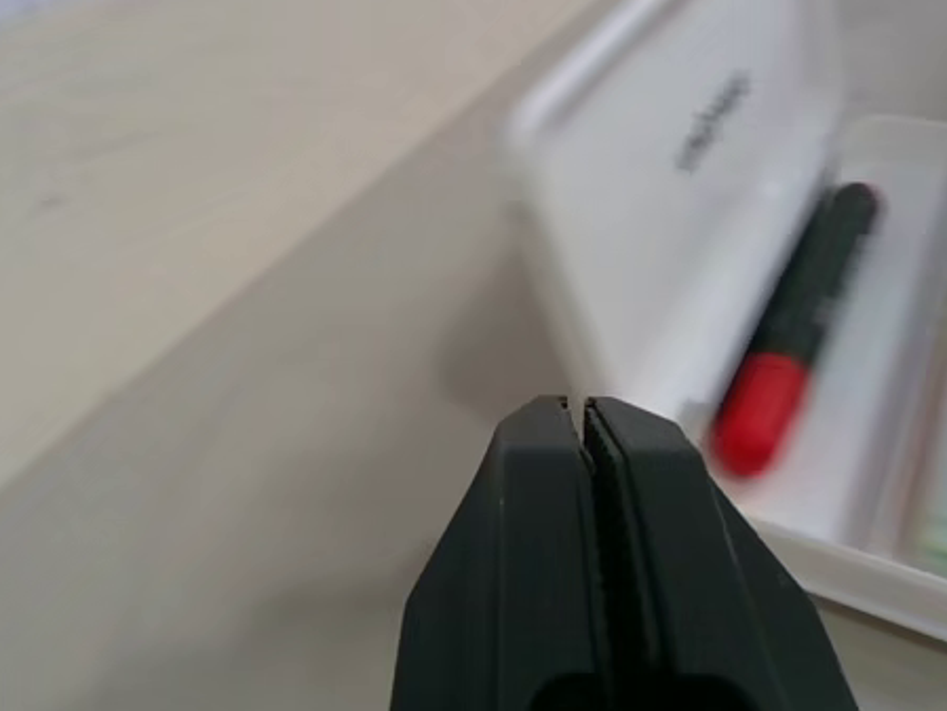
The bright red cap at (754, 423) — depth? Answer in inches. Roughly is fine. I'd estimate 8 in.
